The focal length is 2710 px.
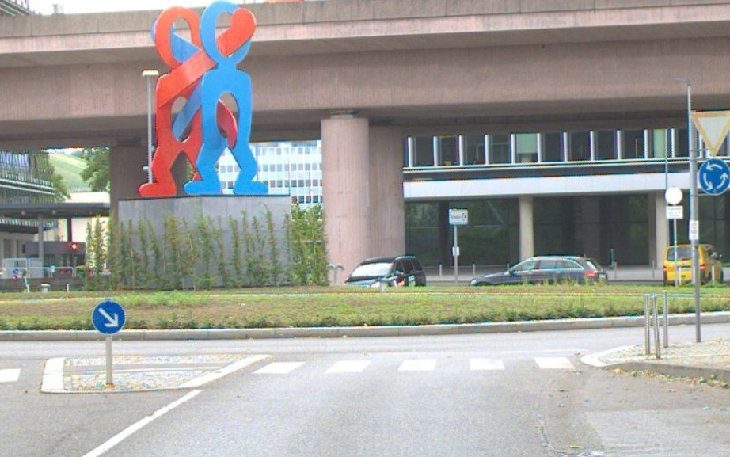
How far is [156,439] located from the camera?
23.9 m

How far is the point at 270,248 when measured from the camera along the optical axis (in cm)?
6852

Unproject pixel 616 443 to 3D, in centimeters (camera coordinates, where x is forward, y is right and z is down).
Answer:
(2343, 218, 185)

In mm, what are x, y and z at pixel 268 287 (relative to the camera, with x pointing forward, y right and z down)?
(66010, -2365, 1412)

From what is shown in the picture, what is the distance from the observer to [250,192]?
68.7 m

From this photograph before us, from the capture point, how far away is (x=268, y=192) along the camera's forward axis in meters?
68.9

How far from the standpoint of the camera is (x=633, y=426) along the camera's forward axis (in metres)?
25.2

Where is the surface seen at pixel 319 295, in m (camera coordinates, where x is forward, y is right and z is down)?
(59.56, -0.99, 1.45)

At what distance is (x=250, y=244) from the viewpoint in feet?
224

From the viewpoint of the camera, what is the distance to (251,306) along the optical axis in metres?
57.0

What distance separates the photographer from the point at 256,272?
68140mm

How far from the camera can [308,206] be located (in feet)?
229
